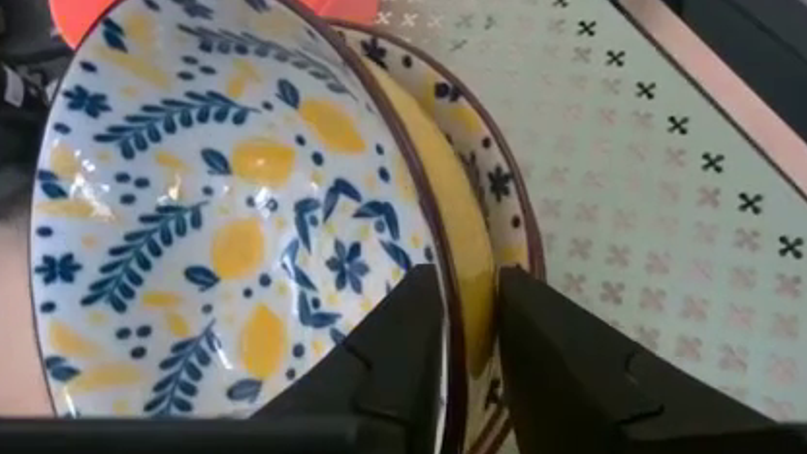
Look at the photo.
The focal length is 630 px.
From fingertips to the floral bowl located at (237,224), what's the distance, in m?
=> 0.083 meters, roughly.
